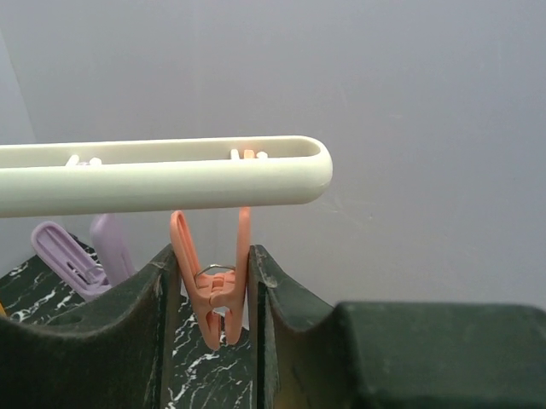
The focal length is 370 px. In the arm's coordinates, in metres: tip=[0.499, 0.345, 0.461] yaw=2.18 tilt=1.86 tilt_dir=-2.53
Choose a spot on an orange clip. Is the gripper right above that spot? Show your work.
Orange clip: at (215, 291)
Where the gripper would land: (213, 252)
Gap right in the picture ≈ 0.001 m
Gap up in the picture ≈ -0.015 m
Picture right, in the arm's axes = (cos(yaw), sin(yaw)) = (cos(2.18), sin(2.18)) = (-0.572, 0.820)
Picture up, in the arm's axes = (-sin(yaw), cos(yaw)) = (-0.820, -0.572)
Move = gap right × picture right + gap up × picture up = 0.001 × (-0.572, 0.820) + (-0.015) × (-0.820, -0.572) = (0.012, 0.009) m
Goal = tip + move = (0.499, 0.345) + (0.012, 0.009) = (0.511, 0.354) m
Length of the move = √(0.012² + 0.009²) = 0.015 m
Lined up (within 0.02 m)? 0.015 < 0.02, so yes
